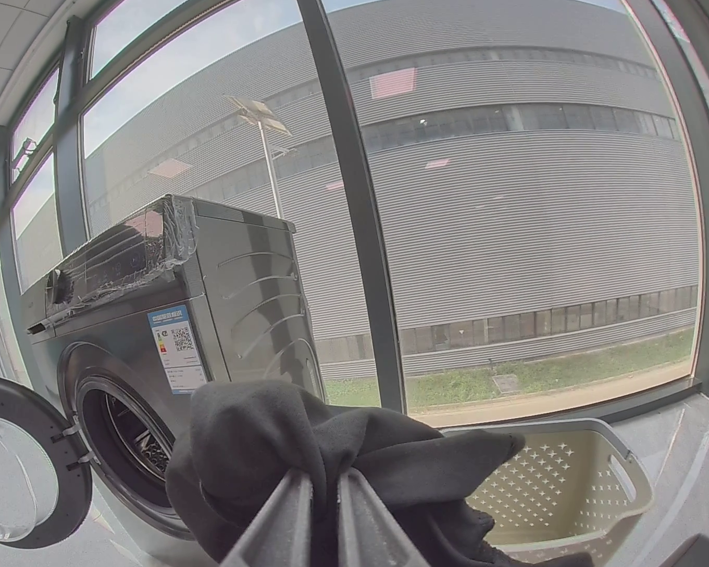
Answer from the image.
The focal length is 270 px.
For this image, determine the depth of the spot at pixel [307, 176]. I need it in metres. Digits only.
0.880
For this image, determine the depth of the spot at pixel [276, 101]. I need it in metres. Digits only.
0.887
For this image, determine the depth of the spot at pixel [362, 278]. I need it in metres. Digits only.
0.766
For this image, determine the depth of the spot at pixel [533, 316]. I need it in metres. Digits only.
0.775
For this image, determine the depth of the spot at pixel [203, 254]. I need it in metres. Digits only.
0.300
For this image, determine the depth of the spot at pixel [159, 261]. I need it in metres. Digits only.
0.249
